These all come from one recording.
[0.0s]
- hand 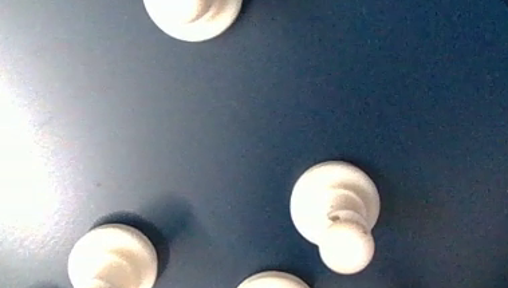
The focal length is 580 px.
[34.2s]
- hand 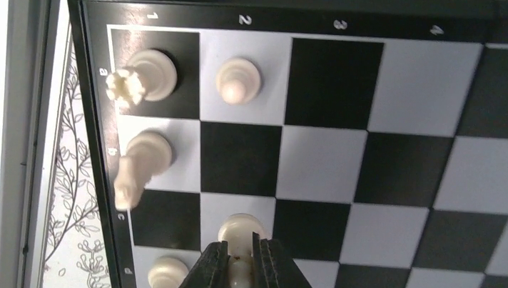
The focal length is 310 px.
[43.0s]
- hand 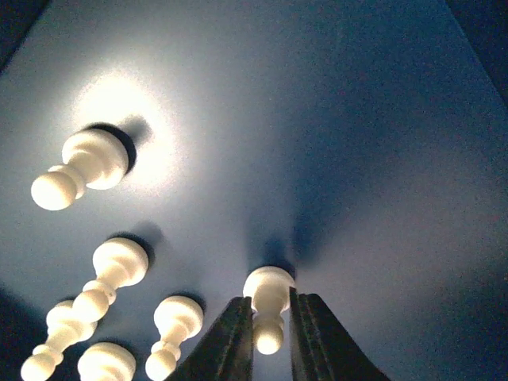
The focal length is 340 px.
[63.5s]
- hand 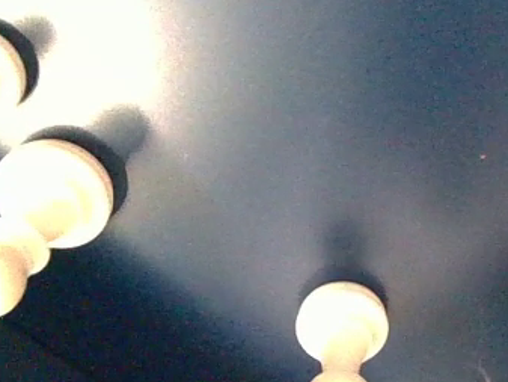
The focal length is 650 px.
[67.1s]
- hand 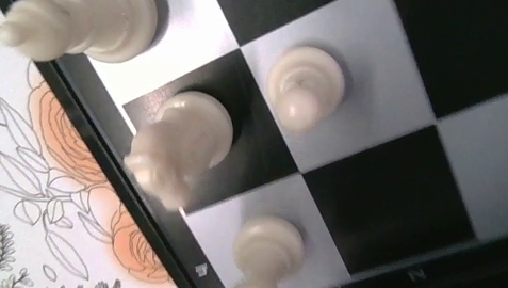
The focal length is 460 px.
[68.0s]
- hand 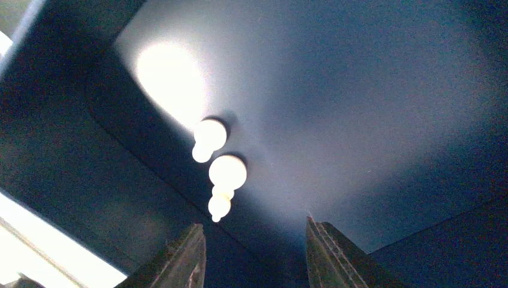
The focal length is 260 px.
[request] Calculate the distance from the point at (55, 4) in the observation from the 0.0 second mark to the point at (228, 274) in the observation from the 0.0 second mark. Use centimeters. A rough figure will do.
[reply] I'd say 6 centimetres.
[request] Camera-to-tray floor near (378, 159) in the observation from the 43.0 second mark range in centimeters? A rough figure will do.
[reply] 9 centimetres, roughly.
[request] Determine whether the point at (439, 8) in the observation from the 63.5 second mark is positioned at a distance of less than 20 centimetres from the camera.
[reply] Yes.
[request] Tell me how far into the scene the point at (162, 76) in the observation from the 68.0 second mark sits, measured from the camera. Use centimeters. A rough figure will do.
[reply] Estimated at 12 centimetres.
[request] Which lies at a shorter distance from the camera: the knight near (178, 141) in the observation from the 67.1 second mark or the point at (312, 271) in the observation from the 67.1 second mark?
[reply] The knight near (178, 141) in the observation from the 67.1 second mark.
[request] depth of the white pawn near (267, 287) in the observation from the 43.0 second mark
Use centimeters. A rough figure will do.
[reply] It's 10 centimetres away.
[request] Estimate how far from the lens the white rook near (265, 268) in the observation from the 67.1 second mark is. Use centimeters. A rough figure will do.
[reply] Close to 11 centimetres.
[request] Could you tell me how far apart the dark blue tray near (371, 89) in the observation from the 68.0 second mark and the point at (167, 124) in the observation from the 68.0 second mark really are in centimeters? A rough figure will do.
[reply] approx 10 centimetres
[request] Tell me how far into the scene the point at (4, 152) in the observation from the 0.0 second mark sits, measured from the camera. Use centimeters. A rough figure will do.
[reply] Approximately 10 centimetres.
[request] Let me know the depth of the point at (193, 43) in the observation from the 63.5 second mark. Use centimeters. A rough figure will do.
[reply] About 11 centimetres.
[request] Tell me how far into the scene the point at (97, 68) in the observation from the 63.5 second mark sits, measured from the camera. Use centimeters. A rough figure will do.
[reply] The point at (97, 68) in the observation from the 63.5 second mark sits about 11 centimetres away.
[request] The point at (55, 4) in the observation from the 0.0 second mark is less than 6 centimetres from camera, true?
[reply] No.
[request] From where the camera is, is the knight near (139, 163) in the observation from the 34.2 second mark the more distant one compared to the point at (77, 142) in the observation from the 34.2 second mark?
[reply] No.
